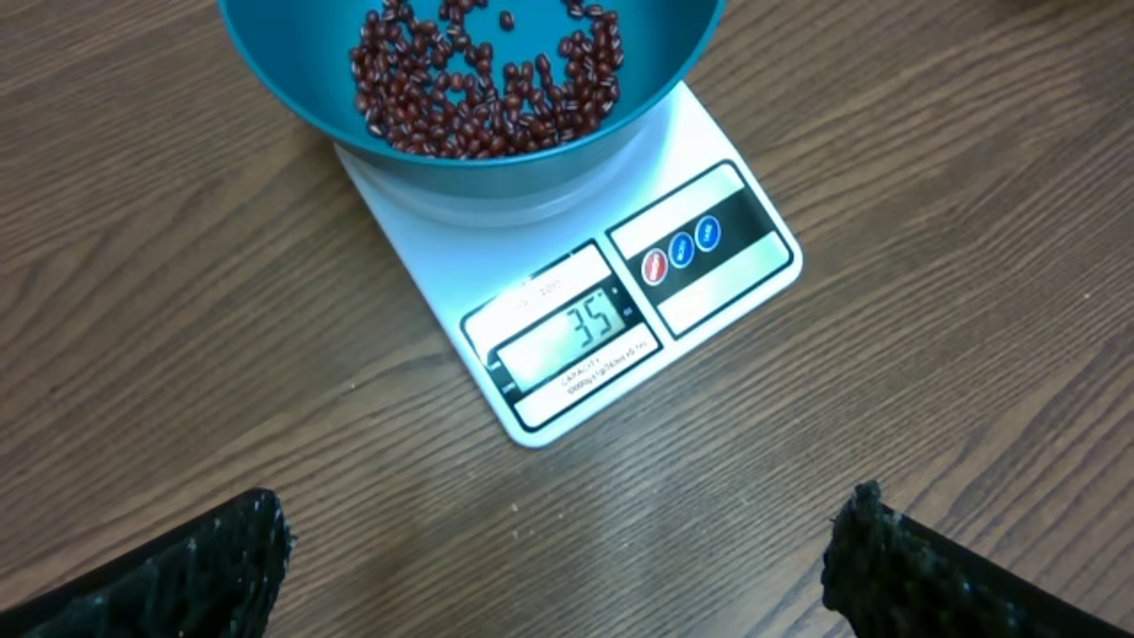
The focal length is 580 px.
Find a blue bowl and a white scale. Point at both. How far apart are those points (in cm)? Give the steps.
Blue bowl: pixel (293, 34), depth ≈ 20.7 cm
White scale: pixel (576, 295), depth ≈ 24.3 cm
Offset in the image plane ≈ 13.9 cm
Depth offset = 24.3 - 20.7 = 3.6 cm
Straight-line distance = √(offset in the image plane² + depth offset²) = √(13.9² + 3.6²) = 14.4 cm
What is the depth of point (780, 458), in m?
0.250
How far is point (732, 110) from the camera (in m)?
0.288
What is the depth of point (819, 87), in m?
0.292
